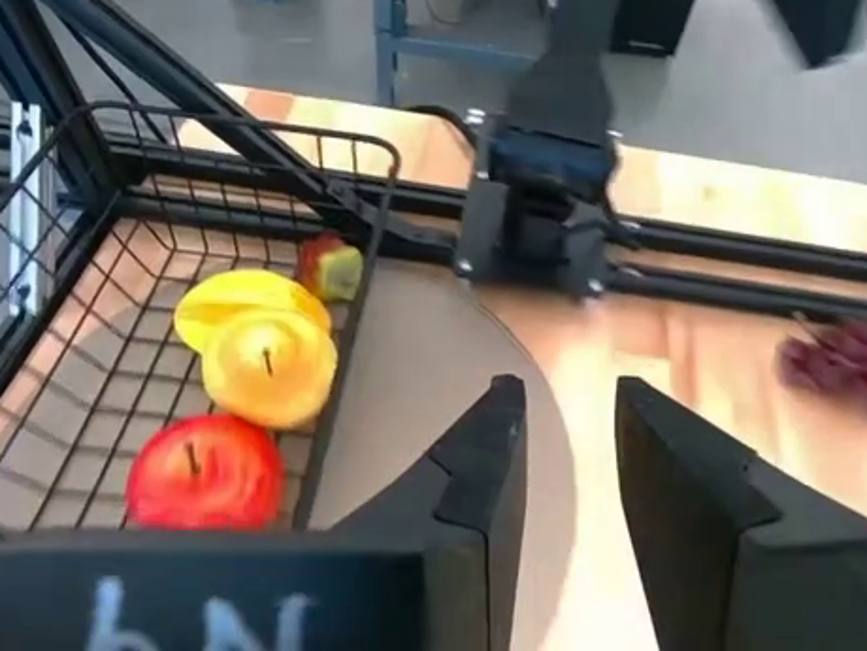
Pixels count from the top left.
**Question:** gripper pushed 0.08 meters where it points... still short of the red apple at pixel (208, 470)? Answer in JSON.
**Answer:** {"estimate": true}

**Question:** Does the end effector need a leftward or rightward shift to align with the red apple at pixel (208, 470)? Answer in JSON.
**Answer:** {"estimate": "left"}

